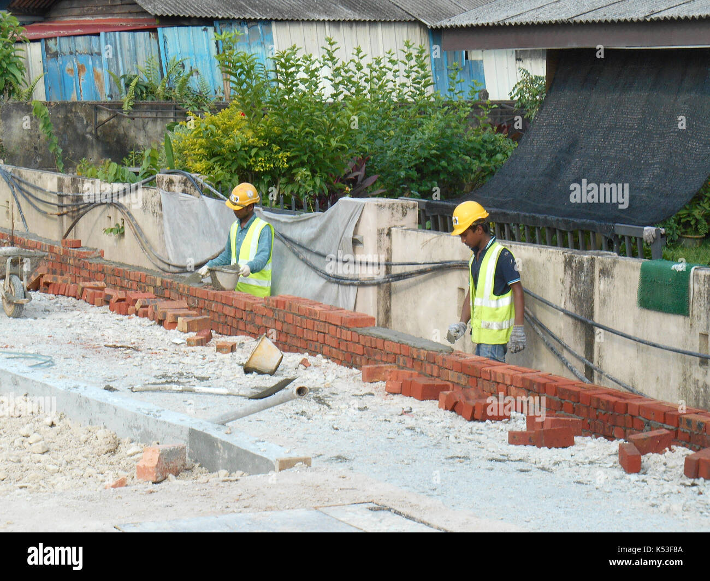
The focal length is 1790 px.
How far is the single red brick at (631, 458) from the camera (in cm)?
1030.8
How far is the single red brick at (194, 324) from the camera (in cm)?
1831.4
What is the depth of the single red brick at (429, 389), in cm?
1363.8
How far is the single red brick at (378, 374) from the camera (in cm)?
1465.1
